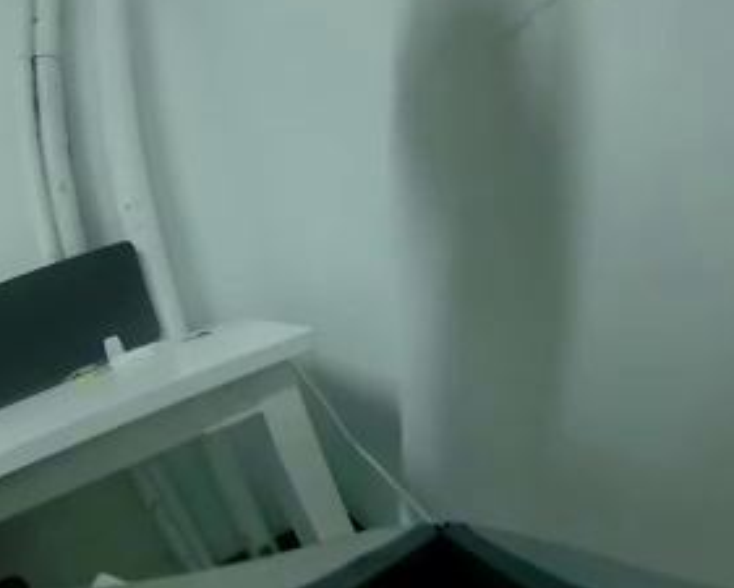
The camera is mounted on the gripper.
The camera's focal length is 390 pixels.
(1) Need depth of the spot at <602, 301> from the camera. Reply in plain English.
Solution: In camera coordinates, the spot at <602, 301> has a depth of 0.264m.
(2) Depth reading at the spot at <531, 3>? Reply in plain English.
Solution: Measured from the camera, the spot at <531, 3> is 0.245m away.
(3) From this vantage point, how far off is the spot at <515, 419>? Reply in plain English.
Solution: The z-distance from the camera to the spot at <515, 419> is 0.382m.
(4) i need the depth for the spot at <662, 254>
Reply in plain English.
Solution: The spot at <662, 254> appears at a camera distance of 0.214m.
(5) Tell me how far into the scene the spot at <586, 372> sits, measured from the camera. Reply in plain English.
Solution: The spot at <586, 372> sits 0.292m from the camera.
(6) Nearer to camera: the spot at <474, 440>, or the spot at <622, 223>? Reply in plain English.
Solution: Of the spot at <622, 223> and the spot at <474, 440>, the one nearer the lens is the spot at <622, 223>.
